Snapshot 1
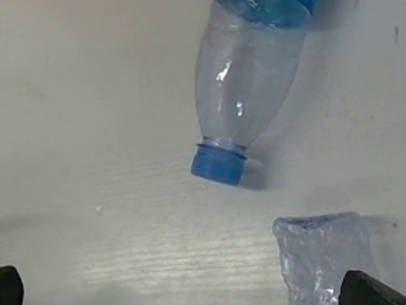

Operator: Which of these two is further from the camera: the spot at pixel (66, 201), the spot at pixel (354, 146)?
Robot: The spot at pixel (66, 201).
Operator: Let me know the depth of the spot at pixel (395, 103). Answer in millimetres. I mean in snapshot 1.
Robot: Around 351 mm.
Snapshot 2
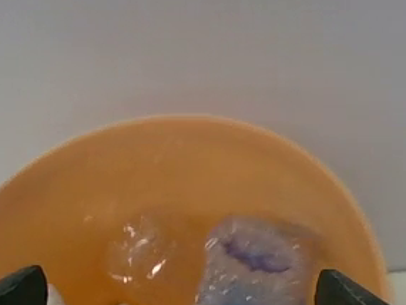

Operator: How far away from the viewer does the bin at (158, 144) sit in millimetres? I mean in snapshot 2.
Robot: Around 333 mm.
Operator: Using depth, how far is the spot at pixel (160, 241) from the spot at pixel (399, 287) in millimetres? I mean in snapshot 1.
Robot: Around 162 mm.
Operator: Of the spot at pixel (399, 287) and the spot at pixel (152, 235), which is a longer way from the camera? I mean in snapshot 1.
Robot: The spot at pixel (152, 235).
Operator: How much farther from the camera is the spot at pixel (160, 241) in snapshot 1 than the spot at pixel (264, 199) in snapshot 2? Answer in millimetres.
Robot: 64 mm.
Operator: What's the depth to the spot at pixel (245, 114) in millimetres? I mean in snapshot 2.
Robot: Around 352 mm.
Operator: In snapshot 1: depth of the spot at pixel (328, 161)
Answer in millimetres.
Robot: Around 359 mm.
